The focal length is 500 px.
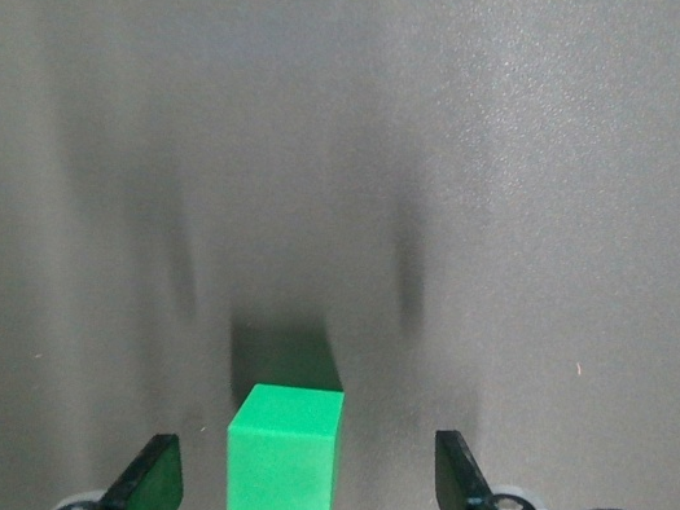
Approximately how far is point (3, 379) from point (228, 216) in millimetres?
119

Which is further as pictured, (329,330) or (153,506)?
(329,330)

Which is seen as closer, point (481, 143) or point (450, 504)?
point (450, 504)

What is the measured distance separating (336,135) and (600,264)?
0.102 meters

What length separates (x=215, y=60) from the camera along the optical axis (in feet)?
0.572

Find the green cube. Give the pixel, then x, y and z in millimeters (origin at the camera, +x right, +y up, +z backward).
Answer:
[285, 457], at (-18, -66, -160)

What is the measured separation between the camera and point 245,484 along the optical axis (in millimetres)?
162

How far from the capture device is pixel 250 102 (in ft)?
0.576

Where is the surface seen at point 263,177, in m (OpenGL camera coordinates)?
(-0.027, 0.027, -0.179)

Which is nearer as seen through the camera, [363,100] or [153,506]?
[153,506]

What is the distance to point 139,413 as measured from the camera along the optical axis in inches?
7.80

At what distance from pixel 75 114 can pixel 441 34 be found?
130mm

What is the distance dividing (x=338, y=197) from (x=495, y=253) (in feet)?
0.191

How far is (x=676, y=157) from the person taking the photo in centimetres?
16.5

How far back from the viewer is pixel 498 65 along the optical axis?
166 mm

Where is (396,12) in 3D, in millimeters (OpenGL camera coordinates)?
(19, 79, -167)

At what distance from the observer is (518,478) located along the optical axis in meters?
0.187

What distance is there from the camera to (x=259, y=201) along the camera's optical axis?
18.0 centimetres
